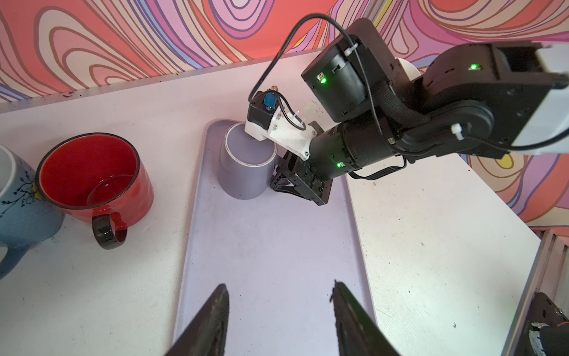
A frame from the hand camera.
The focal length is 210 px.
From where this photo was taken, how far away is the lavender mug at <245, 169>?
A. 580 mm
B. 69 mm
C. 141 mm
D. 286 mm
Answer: D
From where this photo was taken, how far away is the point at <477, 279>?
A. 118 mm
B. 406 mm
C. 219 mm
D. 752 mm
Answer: B
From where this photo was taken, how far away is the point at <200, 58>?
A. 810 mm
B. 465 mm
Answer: B
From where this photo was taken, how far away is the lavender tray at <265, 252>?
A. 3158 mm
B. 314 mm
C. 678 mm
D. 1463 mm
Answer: B
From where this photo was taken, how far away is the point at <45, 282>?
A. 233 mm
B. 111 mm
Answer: A
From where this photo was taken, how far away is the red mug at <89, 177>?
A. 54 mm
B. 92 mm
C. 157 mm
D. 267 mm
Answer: D
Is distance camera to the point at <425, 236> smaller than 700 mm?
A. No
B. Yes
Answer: B
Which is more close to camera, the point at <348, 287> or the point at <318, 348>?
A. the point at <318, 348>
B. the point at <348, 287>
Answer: A
